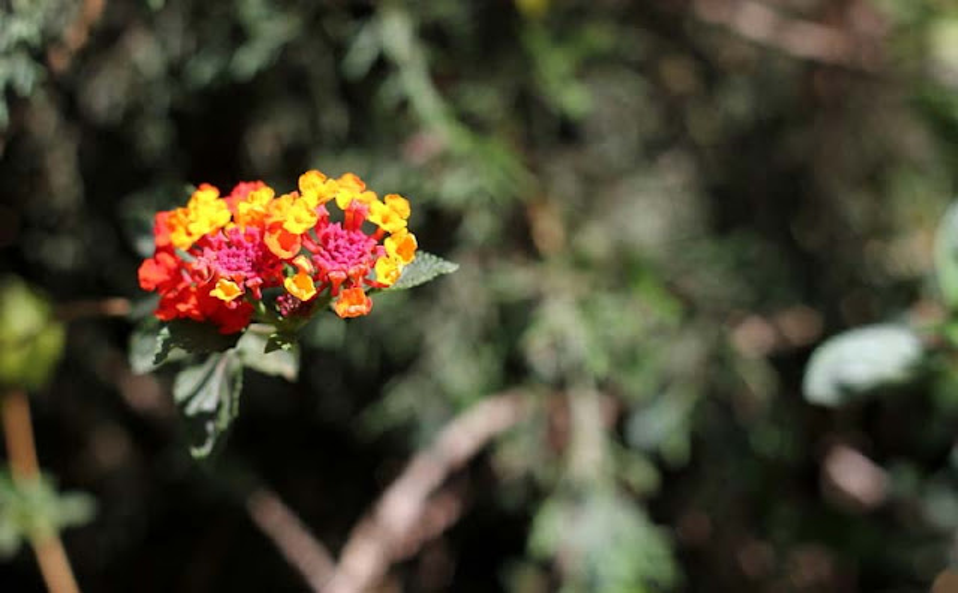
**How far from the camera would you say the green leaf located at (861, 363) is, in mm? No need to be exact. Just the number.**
283

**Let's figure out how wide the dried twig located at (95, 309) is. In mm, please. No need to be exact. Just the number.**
3

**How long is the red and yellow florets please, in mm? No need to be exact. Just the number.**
40

